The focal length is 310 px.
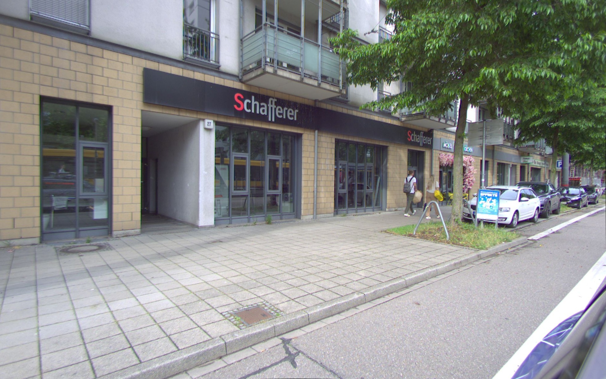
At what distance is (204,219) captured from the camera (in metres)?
8.85

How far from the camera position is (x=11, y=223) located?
6168mm

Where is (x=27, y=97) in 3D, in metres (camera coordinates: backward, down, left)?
(-6.27, -1.70, 5.44)

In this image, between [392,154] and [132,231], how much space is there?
36.9 feet

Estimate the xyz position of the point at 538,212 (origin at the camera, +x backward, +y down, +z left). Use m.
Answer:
(-12.86, 1.05, -9.82)

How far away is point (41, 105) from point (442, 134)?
57.9ft

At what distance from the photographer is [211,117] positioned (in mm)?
8834

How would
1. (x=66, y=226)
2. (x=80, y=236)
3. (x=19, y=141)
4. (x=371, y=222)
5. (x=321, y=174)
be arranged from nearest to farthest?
(x=19, y=141)
(x=80, y=236)
(x=66, y=226)
(x=371, y=222)
(x=321, y=174)

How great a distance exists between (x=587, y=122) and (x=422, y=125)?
894 centimetres

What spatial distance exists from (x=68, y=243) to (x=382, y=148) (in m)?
12.4

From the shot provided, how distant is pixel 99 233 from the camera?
747 centimetres

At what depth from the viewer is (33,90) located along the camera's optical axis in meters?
6.34

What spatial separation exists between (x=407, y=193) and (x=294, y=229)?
21.3 feet

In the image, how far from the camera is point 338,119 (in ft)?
39.3

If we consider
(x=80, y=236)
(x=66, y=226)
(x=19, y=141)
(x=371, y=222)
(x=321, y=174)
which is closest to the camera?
(x=19, y=141)

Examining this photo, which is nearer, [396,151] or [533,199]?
[533,199]

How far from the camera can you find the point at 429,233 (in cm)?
865

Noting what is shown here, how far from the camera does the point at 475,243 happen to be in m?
7.49

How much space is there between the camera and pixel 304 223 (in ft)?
32.9

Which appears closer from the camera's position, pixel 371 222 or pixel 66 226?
pixel 66 226

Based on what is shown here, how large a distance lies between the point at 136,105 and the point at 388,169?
10760 mm

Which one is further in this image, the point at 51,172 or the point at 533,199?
the point at 533,199

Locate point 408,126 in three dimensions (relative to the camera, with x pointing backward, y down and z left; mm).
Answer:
(-15135, -2742, -5276)
